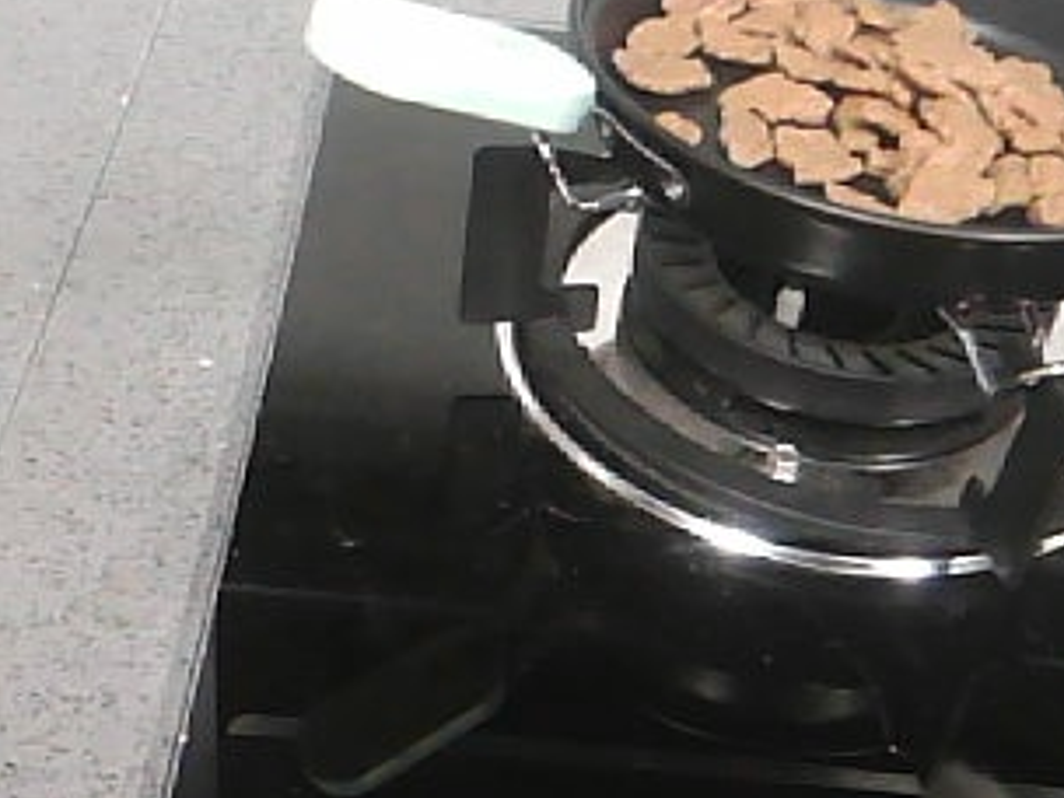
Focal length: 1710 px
1. Suppose the meat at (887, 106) got nudged directly toward the pale handle. Would it move to the right or left in the image? Answer in JSON.
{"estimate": "left"}
2. If you flipped this picture across its vertical axis, on which side of the pale handle would the meat be: left or right? Answer in JSON.
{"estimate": "left"}
